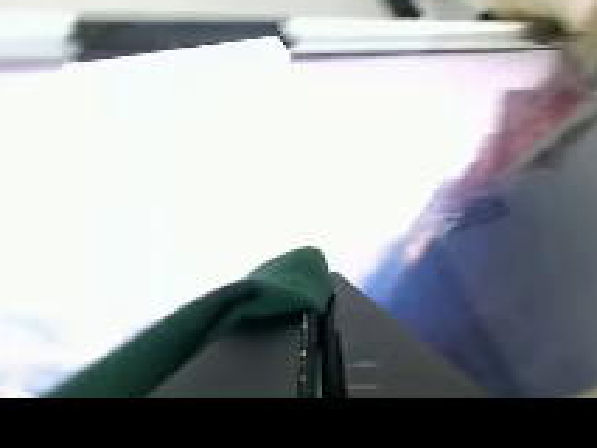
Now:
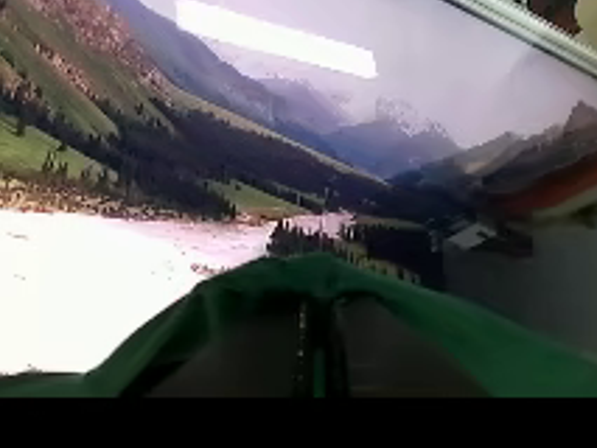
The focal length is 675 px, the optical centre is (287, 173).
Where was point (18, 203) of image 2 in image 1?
out of view
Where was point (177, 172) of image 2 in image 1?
out of view
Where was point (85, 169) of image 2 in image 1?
out of view
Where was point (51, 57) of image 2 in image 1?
out of view
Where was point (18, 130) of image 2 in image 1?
out of view
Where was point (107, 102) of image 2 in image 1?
out of view
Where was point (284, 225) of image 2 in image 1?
out of view
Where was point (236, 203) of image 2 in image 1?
out of view
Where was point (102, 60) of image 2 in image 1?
out of view
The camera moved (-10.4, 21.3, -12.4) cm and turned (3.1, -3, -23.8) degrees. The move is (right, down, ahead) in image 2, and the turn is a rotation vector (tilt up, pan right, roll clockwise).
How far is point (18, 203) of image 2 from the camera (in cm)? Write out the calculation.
In image 1: out of view, so can't triangulate
Estimated depth ~ 54.5 cm
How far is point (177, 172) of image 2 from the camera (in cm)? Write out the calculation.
In image 1: out of view, so can't triangulate
Estimated depth ~ 64.6 cm
